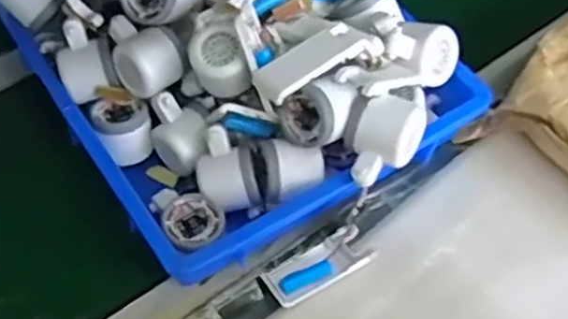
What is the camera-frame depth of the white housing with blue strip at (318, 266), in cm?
65.1
